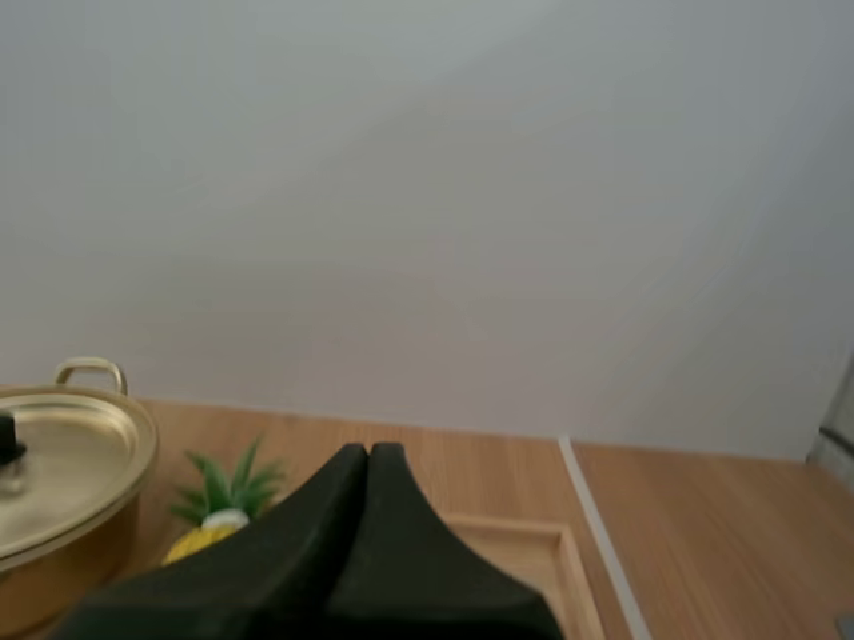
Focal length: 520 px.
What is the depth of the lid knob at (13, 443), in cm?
30.7
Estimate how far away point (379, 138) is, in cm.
42.0
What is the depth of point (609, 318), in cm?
47.8
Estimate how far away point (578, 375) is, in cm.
50.1
